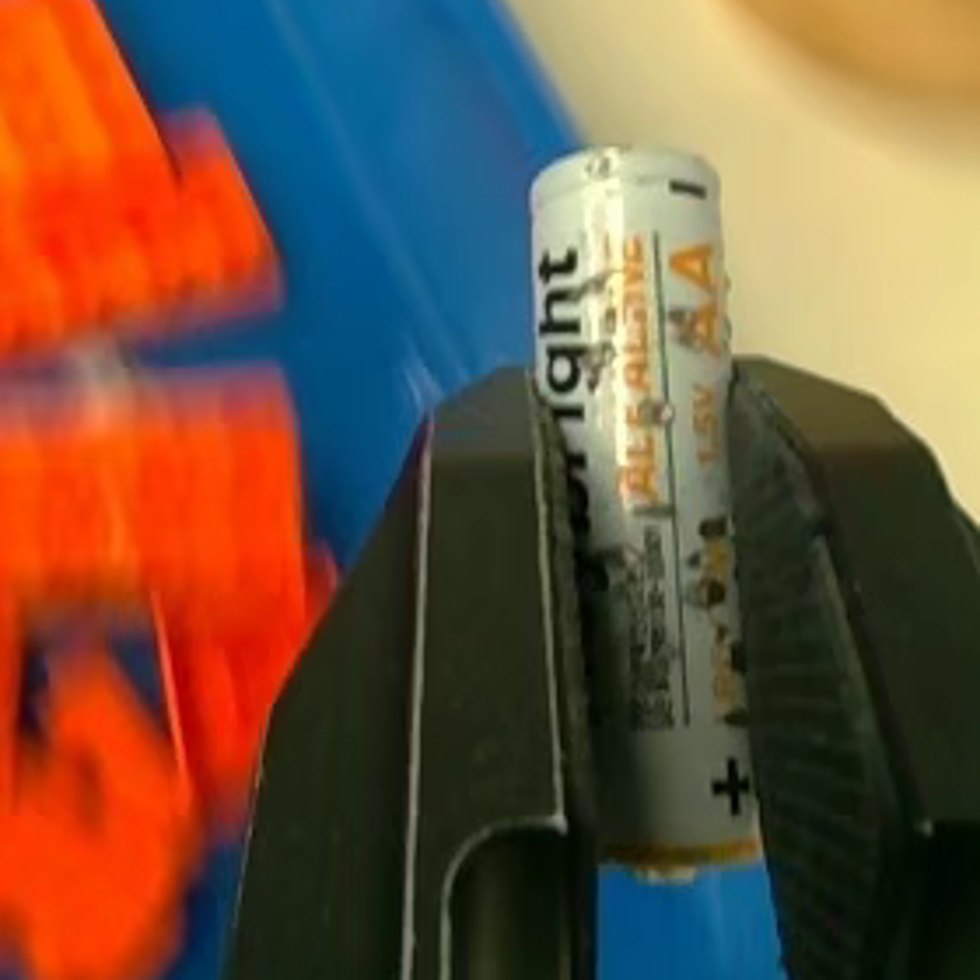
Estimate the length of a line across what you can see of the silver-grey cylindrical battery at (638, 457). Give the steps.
Real size: about 4.7 cm
Edge pixels: (621, 147), (662, 870)
Size in the image = sqrt((662 - 621)^2 + (870 - 147)^2) = 724 px
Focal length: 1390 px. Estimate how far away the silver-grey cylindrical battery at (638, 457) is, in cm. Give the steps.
Depth = focal length * real size / size in the image = 1390 * 4.7 / 724 = 9.0 cm
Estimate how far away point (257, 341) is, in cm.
24.7
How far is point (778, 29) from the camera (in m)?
0.327
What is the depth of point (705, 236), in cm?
9.7
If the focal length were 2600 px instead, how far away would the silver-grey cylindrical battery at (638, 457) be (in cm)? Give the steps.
Depth = focal length * real size / size in the image = 2600 * 4.7 / 724 = 16.9 cm
